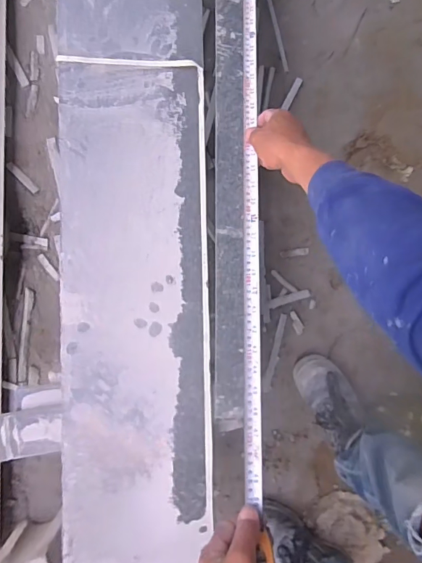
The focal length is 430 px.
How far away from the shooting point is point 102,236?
2.745 ft

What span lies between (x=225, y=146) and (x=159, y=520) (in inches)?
27.76

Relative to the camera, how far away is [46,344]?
43.85 inches

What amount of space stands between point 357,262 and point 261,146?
0.749 ft

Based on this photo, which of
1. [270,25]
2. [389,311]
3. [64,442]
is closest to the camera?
[389,311]

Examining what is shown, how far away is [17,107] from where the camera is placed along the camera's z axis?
102.9 cm

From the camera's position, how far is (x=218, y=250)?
82.7 cm

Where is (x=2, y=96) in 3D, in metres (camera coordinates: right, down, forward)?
(-0.479, -0.430, 0.998)

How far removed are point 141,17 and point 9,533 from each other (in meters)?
1.18

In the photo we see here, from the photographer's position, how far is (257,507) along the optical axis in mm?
559

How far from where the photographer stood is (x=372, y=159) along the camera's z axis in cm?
102.7

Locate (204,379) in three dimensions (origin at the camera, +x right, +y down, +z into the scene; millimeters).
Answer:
(-9, 176, 839)

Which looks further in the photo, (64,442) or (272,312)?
(272,312)

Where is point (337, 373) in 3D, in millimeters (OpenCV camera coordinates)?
(304, 213, 1041)

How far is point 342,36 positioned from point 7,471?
133.0cm

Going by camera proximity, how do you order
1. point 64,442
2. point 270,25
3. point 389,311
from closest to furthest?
point 389,311, point 64,442, point 270,25

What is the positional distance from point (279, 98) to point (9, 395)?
3.101ft

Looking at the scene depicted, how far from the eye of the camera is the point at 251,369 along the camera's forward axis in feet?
1.90

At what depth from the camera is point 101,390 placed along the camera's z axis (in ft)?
2.80

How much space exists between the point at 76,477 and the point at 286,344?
0.51 meters

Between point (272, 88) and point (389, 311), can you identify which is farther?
point (272, 88)

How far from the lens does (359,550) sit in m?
1.15
